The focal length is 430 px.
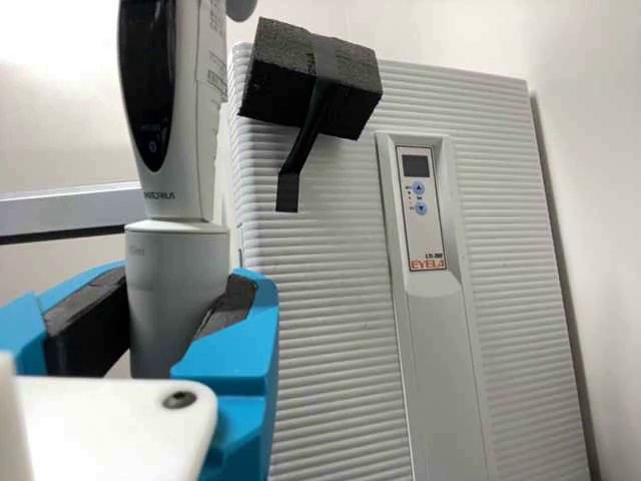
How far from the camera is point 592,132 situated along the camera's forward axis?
0.386 meters

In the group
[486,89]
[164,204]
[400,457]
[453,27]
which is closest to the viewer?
[164,204]

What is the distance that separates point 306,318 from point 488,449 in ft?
0.593

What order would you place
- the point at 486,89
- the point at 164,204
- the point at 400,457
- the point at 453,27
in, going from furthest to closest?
the point at 453,27 > the point at 486,89 > the point at 400,457 > the point at 164,204

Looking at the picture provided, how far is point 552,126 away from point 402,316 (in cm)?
23.6

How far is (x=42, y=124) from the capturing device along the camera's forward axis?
823 mm

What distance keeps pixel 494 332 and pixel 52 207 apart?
0.418m

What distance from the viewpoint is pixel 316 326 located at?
0.354 m

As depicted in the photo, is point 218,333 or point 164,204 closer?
point 218,333

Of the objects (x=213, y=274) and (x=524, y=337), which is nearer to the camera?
(x=213, y=274)

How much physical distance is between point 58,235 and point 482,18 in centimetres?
51.2

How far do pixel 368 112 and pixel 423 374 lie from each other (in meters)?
0.212

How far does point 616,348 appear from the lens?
37.3 cm

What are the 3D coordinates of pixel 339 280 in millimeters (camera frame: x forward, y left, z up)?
(360, -16, -32)

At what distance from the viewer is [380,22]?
2.406 feet

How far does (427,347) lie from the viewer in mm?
360

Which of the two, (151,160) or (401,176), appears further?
(401,176)

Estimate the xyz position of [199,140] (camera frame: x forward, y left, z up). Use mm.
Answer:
(109, 30, 25)

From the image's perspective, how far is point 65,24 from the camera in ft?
2.762

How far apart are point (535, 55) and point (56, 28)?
848 millimetres

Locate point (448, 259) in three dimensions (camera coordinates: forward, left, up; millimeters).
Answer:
(374, -110, -15)

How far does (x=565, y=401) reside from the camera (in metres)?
0.383

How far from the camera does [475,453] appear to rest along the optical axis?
35.4cm
